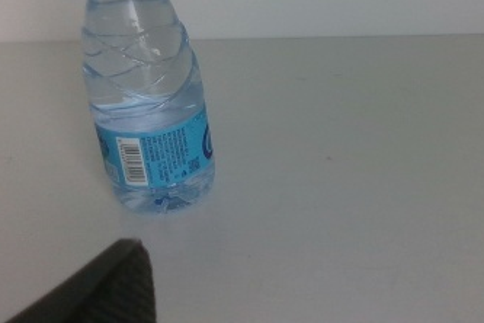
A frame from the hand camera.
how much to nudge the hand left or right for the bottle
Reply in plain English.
The lateral shift required before the jaws line up with the bottle is 0.104m to the left.
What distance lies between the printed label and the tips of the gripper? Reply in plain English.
Distance from the claw tips to the printed label is estimated at 0.284m.
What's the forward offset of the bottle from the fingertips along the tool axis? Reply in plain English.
Ignoring sideways offset, the bottle is ahead of the fingertips along the tool axis by 0.246m.
